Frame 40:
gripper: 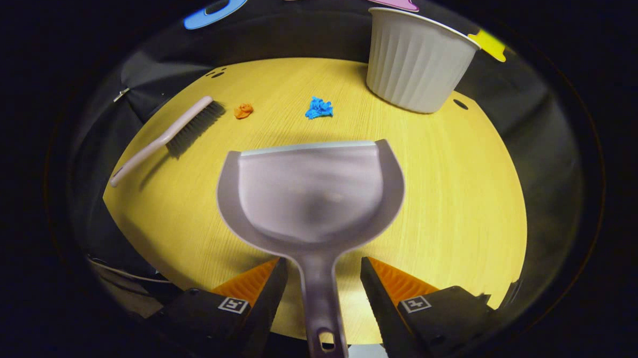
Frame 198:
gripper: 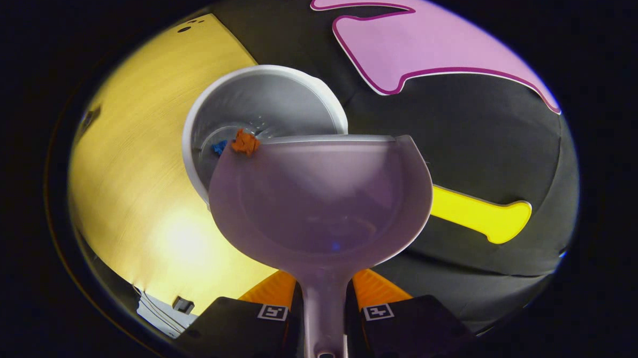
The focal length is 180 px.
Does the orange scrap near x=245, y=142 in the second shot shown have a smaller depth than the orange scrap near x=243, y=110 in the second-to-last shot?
Yes.
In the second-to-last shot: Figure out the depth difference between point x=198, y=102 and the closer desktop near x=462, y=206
46 millimetres.
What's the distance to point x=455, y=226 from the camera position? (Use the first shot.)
176 millimetres.
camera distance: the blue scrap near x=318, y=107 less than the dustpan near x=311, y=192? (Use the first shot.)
No.
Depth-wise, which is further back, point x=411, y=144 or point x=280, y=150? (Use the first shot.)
Point x=411, y=144.
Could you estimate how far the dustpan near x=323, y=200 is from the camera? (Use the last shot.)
168 millimetres.
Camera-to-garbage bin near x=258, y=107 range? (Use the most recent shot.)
227 millimetres.
